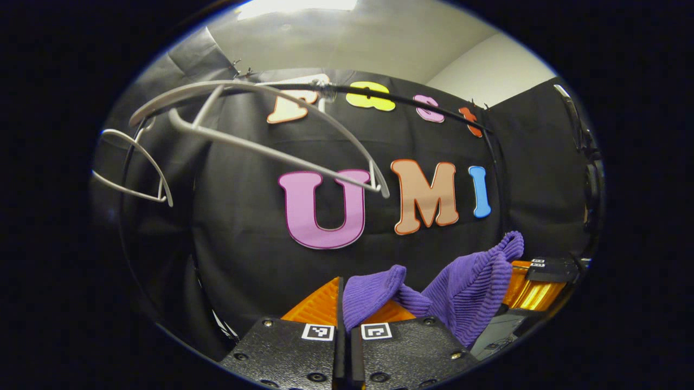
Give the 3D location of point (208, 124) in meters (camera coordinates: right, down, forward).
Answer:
(-0.503, -0.301, 0.426)

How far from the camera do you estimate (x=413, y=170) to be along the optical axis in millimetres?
577

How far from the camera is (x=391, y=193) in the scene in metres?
0.568

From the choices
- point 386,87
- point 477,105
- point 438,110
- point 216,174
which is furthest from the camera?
point 477,105

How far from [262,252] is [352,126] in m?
0.582

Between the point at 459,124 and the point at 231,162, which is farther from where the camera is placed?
the point at 459,124

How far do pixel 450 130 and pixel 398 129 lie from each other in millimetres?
317

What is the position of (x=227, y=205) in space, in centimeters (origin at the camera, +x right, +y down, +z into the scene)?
(-37.2, 3.1, 45.4)

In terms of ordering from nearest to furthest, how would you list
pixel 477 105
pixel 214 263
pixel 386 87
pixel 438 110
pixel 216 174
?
pixel 438 110 → pixel 214 263 → pixel 216 174 → pixel 386 87 → pixel 477 105

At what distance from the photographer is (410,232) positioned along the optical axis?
549 millimetres

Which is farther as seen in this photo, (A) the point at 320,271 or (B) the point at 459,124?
(B) the point at 459,124

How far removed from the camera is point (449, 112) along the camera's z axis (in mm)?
291

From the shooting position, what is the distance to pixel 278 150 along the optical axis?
21.63 inches

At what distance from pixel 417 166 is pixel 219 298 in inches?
34.54

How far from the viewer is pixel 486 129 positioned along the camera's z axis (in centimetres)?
33.1

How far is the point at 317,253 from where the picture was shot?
502 mm

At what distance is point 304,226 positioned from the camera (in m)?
0.511

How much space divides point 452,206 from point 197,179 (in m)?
0.932

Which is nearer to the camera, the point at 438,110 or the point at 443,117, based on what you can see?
the point at 438,110

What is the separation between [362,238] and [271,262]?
0.990 feet

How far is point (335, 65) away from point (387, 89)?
3.612 ft

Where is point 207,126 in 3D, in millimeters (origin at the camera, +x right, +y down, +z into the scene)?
(-499, -288, 423)

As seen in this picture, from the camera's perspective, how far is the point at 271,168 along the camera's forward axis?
1.734ft
